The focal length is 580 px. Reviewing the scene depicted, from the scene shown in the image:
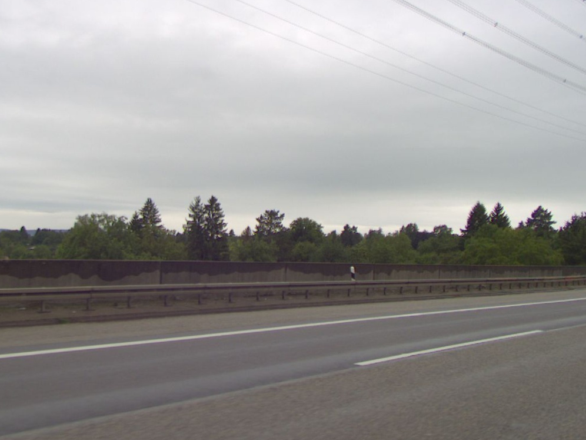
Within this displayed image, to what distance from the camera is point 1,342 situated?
9.44 metres

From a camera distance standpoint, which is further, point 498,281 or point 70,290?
point 498,281

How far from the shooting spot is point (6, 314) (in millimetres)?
12931

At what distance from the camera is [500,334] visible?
1250cm

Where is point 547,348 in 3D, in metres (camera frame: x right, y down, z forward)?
(4.31, 2.15, 10.80)

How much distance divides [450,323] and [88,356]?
9.38 m

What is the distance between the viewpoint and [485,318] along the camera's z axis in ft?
52.8

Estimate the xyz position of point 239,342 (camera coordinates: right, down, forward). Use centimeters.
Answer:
(-95, 209, 1029)

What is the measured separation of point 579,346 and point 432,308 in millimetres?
8346

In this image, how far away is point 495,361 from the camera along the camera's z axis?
30.2 feet

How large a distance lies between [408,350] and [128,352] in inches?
180

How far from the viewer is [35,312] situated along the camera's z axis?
1352 cm

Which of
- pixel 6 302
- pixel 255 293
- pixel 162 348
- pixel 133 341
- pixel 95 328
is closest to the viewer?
pixel 162 348

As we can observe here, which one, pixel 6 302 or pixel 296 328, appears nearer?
pixel 296 328

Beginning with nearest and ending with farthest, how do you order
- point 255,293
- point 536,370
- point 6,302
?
point 536,370 → point 6,302 → point 255,293

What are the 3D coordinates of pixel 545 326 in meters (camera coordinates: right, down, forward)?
(5.65, 2.36, 14.31)

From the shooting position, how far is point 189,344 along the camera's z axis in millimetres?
9823

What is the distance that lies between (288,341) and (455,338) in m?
3.23

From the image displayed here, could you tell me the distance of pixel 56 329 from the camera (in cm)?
1146

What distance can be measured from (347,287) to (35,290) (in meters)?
14.6

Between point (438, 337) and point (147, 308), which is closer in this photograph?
point (438, 337)

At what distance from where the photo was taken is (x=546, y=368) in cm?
879

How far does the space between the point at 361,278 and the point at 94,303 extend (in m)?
13.4
